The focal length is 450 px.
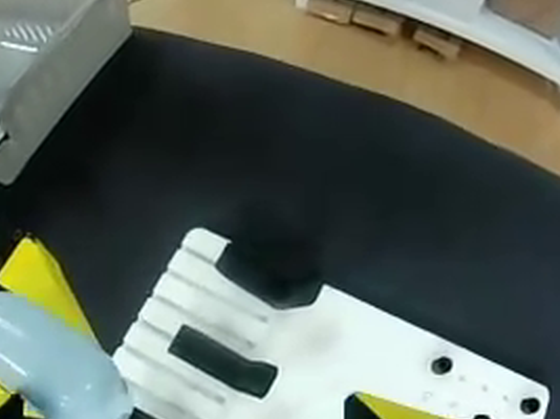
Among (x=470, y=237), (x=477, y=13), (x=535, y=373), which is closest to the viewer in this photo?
(x=535, y=373)

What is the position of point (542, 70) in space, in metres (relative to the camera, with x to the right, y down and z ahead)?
(0.959, -0.508, 1.340)

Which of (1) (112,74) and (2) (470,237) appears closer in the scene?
(2) (470,237)

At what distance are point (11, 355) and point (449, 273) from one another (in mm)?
290

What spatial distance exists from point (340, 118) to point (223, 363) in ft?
0.75

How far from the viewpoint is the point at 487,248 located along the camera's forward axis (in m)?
0.32

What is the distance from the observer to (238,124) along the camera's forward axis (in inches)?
14.45

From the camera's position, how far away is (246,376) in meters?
0.24

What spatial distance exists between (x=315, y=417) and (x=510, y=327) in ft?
0.53

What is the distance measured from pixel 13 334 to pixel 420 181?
314 mm

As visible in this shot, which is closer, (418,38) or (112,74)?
(112,74)

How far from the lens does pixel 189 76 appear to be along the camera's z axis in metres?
0.39

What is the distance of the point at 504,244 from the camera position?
32.4cm

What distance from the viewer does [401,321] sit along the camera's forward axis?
0.29 meters

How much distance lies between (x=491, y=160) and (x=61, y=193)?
368 millimetres

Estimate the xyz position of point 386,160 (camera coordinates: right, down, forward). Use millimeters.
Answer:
(88, -41, 356)

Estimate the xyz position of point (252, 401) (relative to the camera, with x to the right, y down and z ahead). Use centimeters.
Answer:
(-1.4, 11.9, 25.7)

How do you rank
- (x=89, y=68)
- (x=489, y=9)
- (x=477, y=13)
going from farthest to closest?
(x=489, y=9), (x=477, y=13), (x=89, y=68)

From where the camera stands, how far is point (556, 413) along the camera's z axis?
26.0 cm

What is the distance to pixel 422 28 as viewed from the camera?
1.50m

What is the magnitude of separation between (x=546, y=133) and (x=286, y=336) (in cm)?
150.6

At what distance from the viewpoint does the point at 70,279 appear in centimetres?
29.4
